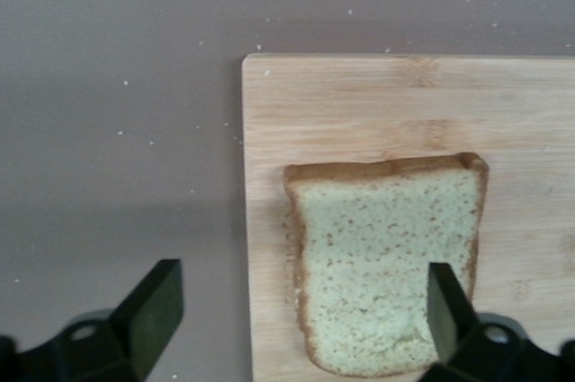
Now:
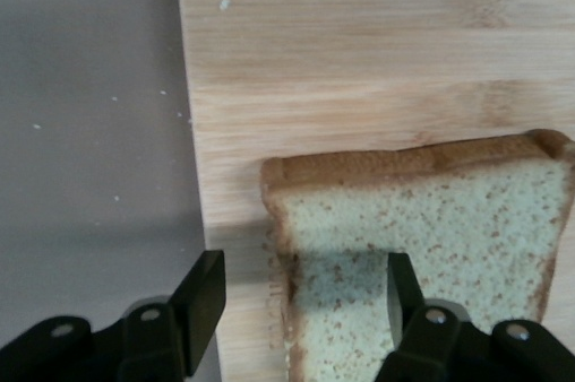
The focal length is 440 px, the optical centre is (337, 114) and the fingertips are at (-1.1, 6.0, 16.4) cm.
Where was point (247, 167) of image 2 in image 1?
[275, 170]
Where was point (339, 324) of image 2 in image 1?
[331, 277]
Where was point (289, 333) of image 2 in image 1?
[298, 282]
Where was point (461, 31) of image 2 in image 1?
[407, 89]
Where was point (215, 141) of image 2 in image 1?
[257, 153]
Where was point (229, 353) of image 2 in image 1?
[257, 304]
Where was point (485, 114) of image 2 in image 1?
[426, 141]
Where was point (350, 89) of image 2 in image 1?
[339, 123]
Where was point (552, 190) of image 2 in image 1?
[469, 190]
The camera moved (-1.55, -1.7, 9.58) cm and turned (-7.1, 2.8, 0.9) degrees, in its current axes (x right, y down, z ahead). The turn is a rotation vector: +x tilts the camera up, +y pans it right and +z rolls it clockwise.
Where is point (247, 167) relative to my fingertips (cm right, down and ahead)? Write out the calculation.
Match in image 1: (275, 170)
Lens distortion: small
With the camera's turn undone = (275, 170) rotated by (7.1, -2.8, -0.9) degrees = (254, 117)
Parallax in y = 117 − 167 = -50 px
Pixels from centre = 117 − 114 = 3 px
Depth = (focal length × move down − pixels from centre × move ahead) / parallax = (440 × (-1.7) − 3 × 9.58) / (-50) = (-748 − 28.74) / (-50) = -776.74 / (-50) = 15.5 cm
Right of the camera = (x − centre x) × depth / focal length = (247 − 337) × 15.5 / 440 = -3.2 cm
Down from the camera = (y − centre y) × depth / focal length = (167 − 114) × 15.5 / 440 = 1.9 cm
Offset = (right, down, depth) − fingertips = (-3.2, 1.9, 15.5) − (-1.1, 6.0, 16.4) = (-2.1, -4.1, -0.9) cm
Between the fingers? no
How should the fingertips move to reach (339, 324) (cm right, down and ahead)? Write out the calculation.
Match in image 1: (331, 277)
Lens distortion: small
With the camera's turn undone = (331, 277) rotated by (7.1, -2.8, -0.9) degrees = (312, 218)
Parallax in y = 218 − 324 = -106 px
Pixels from centre = 218 − 114 = 104 px
Depth = (focal length × move down − pixels from centre × move ahead) / parallax = (440 × (-1.7) − 104 × 9.58) / (-106) = (-748 − 996.32) / (-106) = -1744.32 / (-106) = 16.5 cm
Right of the camera = (x − centre x) × depth / focal length = (339 − 337) × 16.5 / 440 = 0.1 cm
Down from the camera = (y − centre y) × depth / focal length = (324 − 114) × 16.5 / 440 = 7.9 cm
Offset = (right, down, depth) − fingertips = (0.1, 7.9, 16.5) − (-1.1, 6.0, 16.4) = (1.2, 1.9, 0.1) cm
Between the fingers? no
